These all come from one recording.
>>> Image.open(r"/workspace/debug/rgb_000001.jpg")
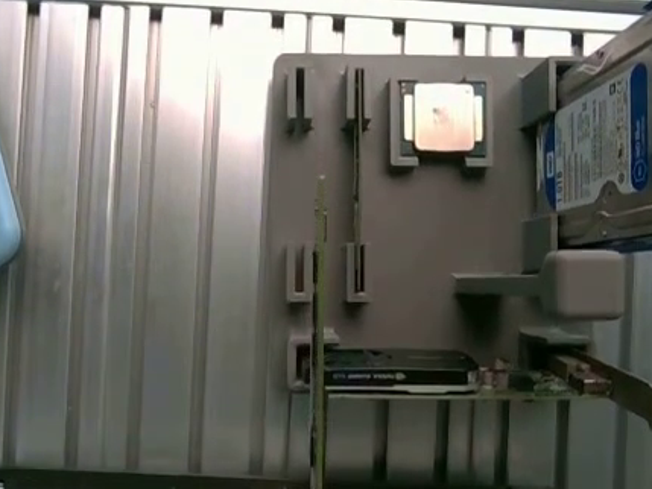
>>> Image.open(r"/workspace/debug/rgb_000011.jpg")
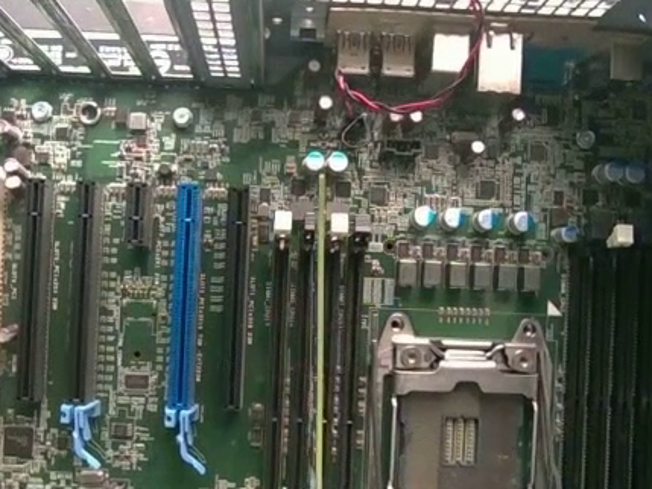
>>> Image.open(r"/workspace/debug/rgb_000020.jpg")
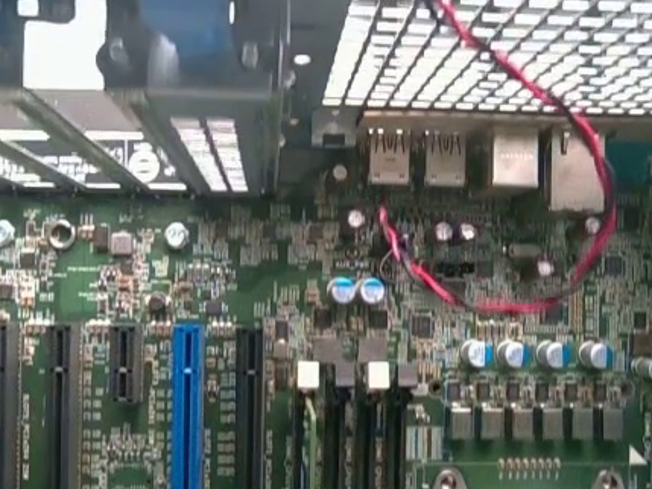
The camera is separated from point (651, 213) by 217 mm.
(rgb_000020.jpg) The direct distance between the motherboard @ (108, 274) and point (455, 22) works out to 143 mm.
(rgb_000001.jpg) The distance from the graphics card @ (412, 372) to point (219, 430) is 141 mm.
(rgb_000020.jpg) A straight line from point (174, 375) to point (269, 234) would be 57 mm long.
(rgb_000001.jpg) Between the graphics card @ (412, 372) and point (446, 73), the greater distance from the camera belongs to point (446, 73).
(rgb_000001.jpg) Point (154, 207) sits 382 mm from the camera.
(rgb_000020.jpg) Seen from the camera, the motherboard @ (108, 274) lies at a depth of 197 mm.
